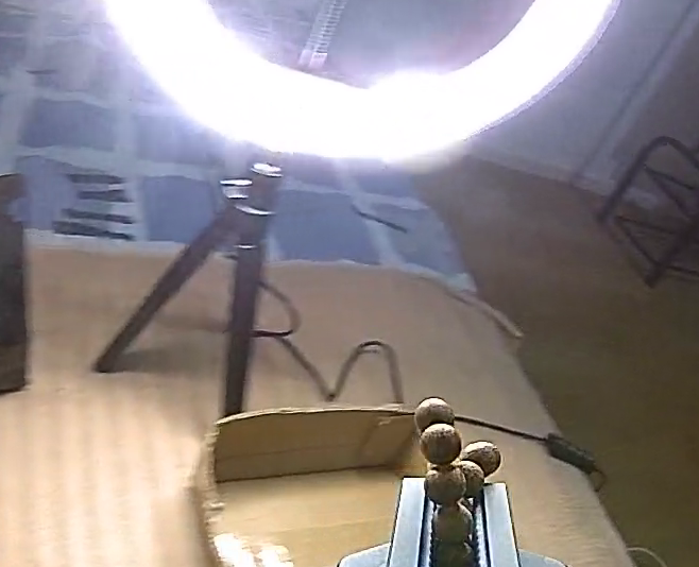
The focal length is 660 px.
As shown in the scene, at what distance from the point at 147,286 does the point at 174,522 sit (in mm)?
225

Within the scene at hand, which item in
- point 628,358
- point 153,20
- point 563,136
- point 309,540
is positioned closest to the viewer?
point 153,20

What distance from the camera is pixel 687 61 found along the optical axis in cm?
197.1

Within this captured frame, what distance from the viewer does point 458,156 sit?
2.008m

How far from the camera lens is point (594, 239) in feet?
6.307

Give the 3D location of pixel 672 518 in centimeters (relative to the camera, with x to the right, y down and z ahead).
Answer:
(60.1, 44.1, 106.5)

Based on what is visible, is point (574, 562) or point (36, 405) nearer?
point (36, 405)

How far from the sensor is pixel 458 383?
0.607 meters

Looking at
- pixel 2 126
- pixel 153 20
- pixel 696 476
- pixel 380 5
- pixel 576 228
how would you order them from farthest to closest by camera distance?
pixel 576 228
pixel 696 476
pixel 2 126
pixel 380 5
pixel 153 20

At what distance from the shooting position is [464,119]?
1.180ft

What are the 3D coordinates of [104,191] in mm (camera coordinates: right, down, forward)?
(-258, -98, 649)

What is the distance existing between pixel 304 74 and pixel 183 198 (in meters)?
0.386

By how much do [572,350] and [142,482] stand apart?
1.180m

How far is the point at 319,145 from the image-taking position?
36.3 cm

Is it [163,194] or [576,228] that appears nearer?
[163,194]

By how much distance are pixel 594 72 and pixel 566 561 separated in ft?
6.029

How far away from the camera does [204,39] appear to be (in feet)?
1.014

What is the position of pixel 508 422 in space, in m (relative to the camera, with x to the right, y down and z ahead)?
(0.147, 0.129, 0.591)

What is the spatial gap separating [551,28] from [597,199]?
207.8cm

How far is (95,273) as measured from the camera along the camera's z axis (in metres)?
0.534

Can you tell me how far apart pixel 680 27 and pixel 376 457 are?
2.028 metres

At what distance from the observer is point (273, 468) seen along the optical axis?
437mm
